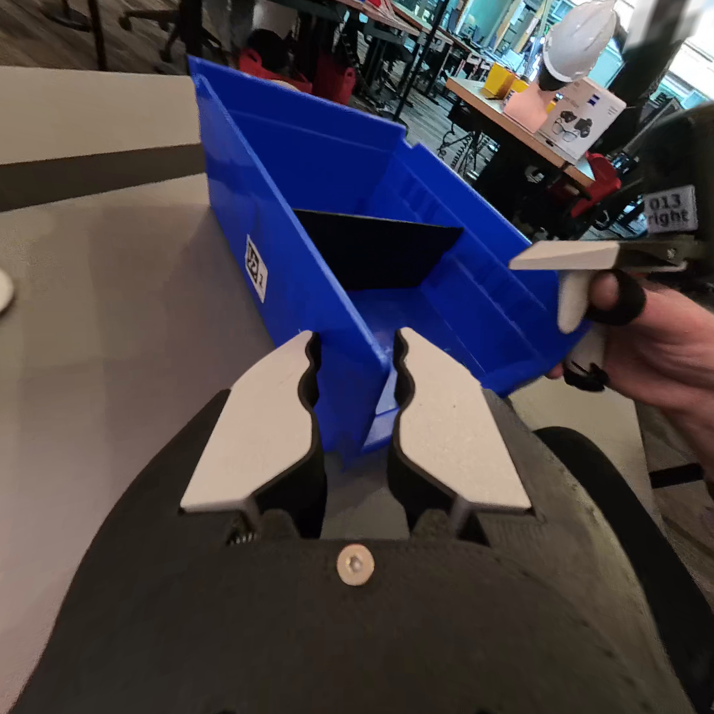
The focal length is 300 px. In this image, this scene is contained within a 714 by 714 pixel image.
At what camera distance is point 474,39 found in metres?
4.925

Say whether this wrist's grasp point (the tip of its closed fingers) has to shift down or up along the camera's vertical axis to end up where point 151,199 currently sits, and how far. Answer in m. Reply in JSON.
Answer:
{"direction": "up", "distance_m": 0.127}

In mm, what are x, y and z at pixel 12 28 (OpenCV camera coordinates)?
(-1792, -1712, 1560)

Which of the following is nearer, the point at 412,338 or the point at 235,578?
the point at 235,578

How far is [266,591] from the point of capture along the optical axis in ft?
0.151

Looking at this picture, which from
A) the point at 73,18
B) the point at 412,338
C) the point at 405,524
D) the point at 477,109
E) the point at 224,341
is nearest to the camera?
the point at 412,338

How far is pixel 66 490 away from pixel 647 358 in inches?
14.44

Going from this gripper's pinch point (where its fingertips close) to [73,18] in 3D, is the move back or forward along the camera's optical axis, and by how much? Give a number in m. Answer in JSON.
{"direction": "forward", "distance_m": 1.674}

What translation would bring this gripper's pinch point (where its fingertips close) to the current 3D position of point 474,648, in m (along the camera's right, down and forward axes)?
(0.016, 0.050, -0.102)

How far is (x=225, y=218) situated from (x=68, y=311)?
12.4cm

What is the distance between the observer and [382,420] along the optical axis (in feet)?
0.531

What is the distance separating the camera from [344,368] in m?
0.134

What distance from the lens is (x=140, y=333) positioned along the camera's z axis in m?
0.193

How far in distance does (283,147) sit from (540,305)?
0.267 metres

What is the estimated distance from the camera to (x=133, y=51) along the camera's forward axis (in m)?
1.926

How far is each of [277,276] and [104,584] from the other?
15.1 centimetres

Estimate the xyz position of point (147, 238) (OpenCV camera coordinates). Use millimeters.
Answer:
(-166, -94, 237)

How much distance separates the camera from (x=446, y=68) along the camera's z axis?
16.221 ft

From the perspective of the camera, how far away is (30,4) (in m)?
1.761

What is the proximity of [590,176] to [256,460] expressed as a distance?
1.740 m

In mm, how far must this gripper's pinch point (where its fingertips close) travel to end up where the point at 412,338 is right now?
34

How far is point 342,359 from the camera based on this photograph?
134 millimetres

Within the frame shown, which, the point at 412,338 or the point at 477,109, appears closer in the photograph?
the point at 412,338

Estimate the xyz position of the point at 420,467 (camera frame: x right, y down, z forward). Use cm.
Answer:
(1.5, 2.5, 6.9)

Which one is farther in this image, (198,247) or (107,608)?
(198,247)

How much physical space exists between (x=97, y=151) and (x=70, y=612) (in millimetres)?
364

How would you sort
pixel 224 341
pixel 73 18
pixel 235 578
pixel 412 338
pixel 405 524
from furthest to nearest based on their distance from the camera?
pixel 73 18
pixel 224 341
pixel 405 524
pixel 412 338
pixel 235 578
